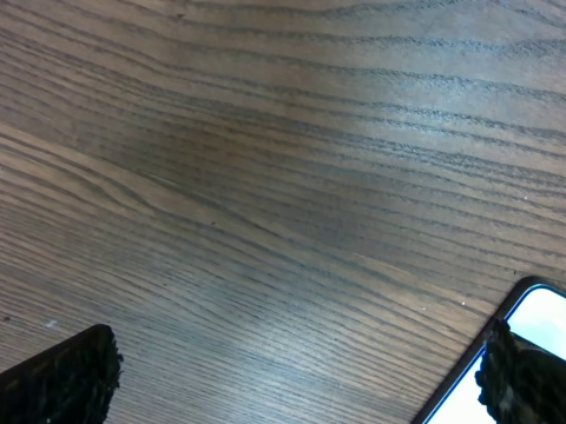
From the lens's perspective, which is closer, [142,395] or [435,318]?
[435,318]

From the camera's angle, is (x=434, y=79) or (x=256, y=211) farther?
(x=256, y=211)

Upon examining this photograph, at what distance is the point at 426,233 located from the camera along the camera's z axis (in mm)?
176

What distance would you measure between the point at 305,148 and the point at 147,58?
77 millimetres

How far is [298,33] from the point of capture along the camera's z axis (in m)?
0.16

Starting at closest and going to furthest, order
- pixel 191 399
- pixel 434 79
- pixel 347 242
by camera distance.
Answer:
pixel 434 79 < pixel 347 242 < pixel 191 399

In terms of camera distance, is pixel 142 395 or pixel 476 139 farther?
pixel 142 395

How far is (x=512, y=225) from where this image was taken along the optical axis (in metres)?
0.17

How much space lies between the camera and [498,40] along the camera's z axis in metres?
0.15

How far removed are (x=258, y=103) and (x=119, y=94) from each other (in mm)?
61

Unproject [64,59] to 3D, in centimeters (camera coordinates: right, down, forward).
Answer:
(-9.4, -6.6, 17.0)

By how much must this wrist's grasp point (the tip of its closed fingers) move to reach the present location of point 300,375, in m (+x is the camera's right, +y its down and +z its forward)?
(0.004, 0.054, 0.110)

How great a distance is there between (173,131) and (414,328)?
15.0 cm

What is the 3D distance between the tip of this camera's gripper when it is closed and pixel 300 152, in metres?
0.10

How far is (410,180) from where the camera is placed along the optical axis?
0.17m

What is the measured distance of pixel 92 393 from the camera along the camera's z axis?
0.09 m

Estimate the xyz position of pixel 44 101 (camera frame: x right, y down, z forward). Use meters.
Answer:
(-0.106, -0.049, 0.176)

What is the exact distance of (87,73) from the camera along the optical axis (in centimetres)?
17.1

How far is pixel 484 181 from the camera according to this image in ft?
0.55

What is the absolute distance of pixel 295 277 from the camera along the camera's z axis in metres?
0.19

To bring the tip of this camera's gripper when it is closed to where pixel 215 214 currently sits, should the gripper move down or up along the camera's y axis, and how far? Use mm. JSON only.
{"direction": "up", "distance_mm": 33}

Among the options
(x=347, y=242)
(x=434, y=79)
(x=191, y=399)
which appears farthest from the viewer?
(x=191, y=399)

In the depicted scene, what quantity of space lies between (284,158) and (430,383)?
0.14 metres

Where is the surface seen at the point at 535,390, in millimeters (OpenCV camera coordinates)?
(52, 37, 75)

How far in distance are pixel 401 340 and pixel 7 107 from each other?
217mm

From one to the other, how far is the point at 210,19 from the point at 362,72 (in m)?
0.07

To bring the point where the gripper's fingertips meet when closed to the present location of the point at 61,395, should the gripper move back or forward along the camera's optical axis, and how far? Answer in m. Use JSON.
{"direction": "back", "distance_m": 0.017}
